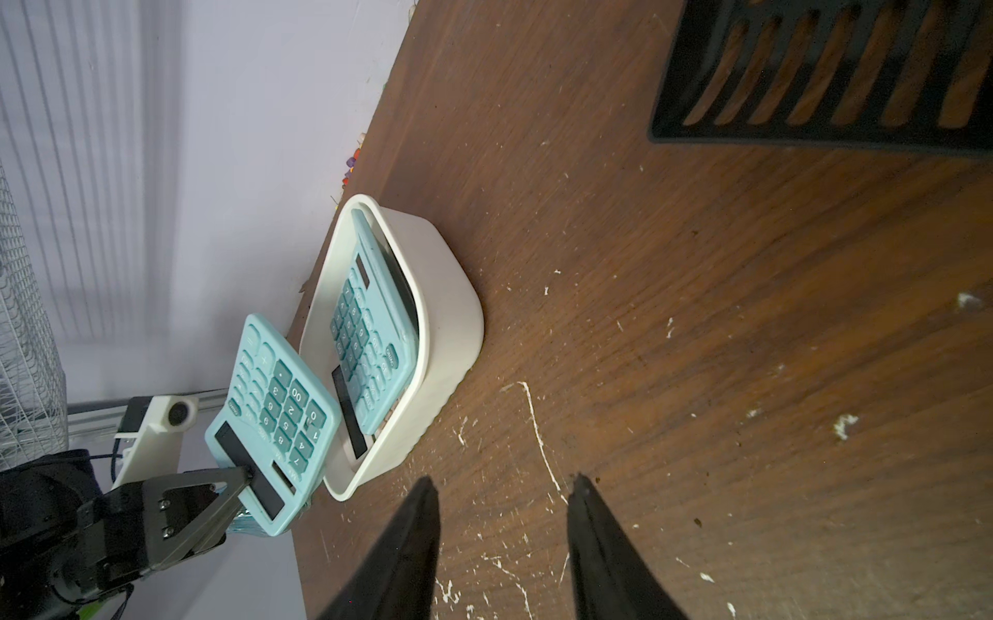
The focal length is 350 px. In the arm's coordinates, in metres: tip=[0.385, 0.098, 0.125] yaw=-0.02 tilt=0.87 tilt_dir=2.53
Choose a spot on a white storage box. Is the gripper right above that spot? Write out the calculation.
White storage box: at (450, 311)
Spot straight below the gripper: (662, 405)
Offset right in the image ≈ -0.123 m
Offset up in the image ≈ 0.043 m
Image right, in the arm's axes = (cos(yaw), sin(yaw)) = (cos(-0.02), sin(-0.02)) = (1.000, -0.020)
Image up, in the arm's axes = (-sin(yaw), cos(yaw)) = (0.020, 1.000)
Move = offset right × image right + offset up × image up = -0.123 × (1.000, -0.020) + 0.043 × (0.020, 1.000) = (-0.122, 0.045) m
Goal = tip + move = (0.385, 0.098) + (-0.122, 0.045) = (0.263, 0.143) m
Distance to move = √((-0.122)² + 0.045²) = 0.130 m
Lined up (within 0.02 m)? 0.130 ≥ 0.02, so no
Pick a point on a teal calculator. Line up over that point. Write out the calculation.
Teal calculator: at (274, 427)
Spot straight below the gripper: (662, 405)
Offset right in the image ≈ -0.249 m
Offset up in the image ≈ -0.046 m
Image right, in the arm's axes = (cos(yaw), sin(yaw)) = (cos(-0.02), sin(-0.02)) = (1.000, -0.020)
Image up, in the arm's axes = (-sin(yaw), cos(yaw)) = (0.020, 1.000)
Move = offset right × image right + offset up × image up = -0.249 × (1.000, -0.020) + (-0.046) × (0.020, 1.000) = (-0.250, -0.041) m
Goal = tip + move = (0.385, 0.098) + (-0.250, -0.041) = (0.135, 0.057) m
Distance to move = √((-0.250)² + (-0.041)²) = 0.253 m
Already lined up (within 0.02 m)? 0.253 ≥ 0.02, so no
